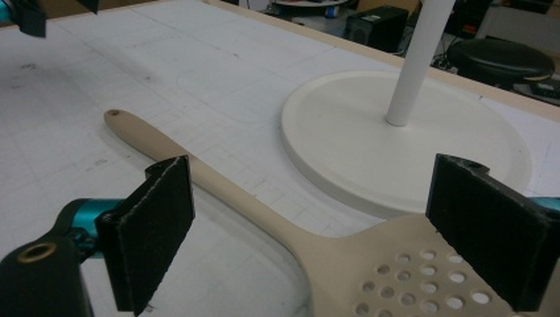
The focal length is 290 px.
**Question:** How far is the spot at pixel (245,99) from me, looking through this camera?
1. 10.5 centimetres 2. 30.2 centimetres 3. 21.2 centimetres 4. 14.9 centimetres
**Answer:** 2. 30.2 centimetres

**Question:** Of the two, the spot at pixel (264,160) and the spot at pixel (97,81), which is closest to the camera?
1. the spot at pixel (97,81) 2. the spot at pixel (264,160)
**Answer:** 2. the spot at pixel (264,160)

**Question:** If I'm looking through this camera, how far away is the spot at pixel (521,155)?
1. 97.3 centimetres 2. 22.3 centimetres 3. 10.7 centimetres 4. 46.6 centimetres
**Answer:** 2. 22.3 centimetres

**Question:** In the actual world, the spot at pixel (334,122) is how far from the spot at pixel (264,160)?
1. 7.2 centimetres 2. 14.8 centimetres 3. 10.3 centimetres 4. 5.1 centimetres
**Answer:** 1. 7.2 centimetres

**Question:** Could you work out the distance between the spot at pixel (245,99) and the spot at pixel (521,155)?
1. 12.9 centimetres 2. 24.6 centimetres
**Answer:** 2. 24.6 centimetres

